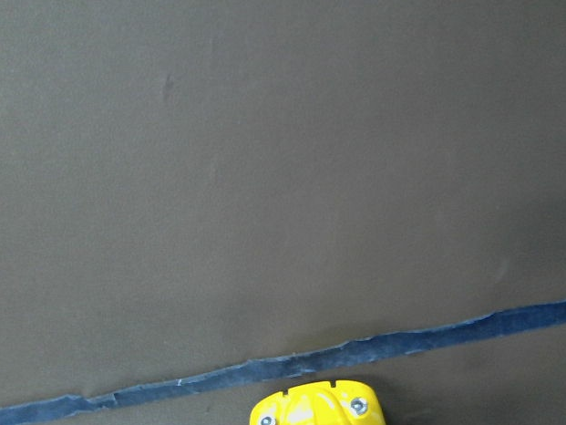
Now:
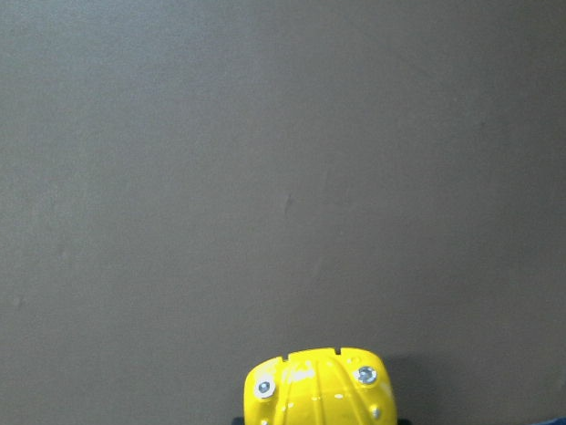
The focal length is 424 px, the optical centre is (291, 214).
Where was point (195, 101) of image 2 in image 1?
out of view
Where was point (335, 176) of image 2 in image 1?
[225, 46]
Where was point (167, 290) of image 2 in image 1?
[37, 208]
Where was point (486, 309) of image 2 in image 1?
[414, 202]
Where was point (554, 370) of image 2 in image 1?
[489, 263]
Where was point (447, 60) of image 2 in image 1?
out of view
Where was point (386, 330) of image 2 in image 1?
[299, 234]
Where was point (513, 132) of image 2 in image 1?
out of view
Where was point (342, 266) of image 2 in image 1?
[242, 164]
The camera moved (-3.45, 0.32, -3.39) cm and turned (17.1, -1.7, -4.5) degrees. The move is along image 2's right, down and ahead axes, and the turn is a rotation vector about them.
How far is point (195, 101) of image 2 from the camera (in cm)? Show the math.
Match in image 1: out of view, so can't triangulate
Depth by eye ≈ 19.4 cm
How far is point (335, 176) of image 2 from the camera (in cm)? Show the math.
Match in image 1: (225, 46)
Lens distortion: small
Without the rotation = (225, 46) rotated by (-17.1, 1.7, 4.5) degrees = (250, 177)
Shift in x = 250 - 335 = -85 px
Pixels from centre = 250 - 291 = -41 px
Depth = (focal length * move right - pixels from centre * move ahead) / shift = (424 * (-3.45) - (-41) * (-3.39)) / (-85) = (-1462.8 - 138.99) / (-85) = -1601.79 / (-85) = 18.8 cm
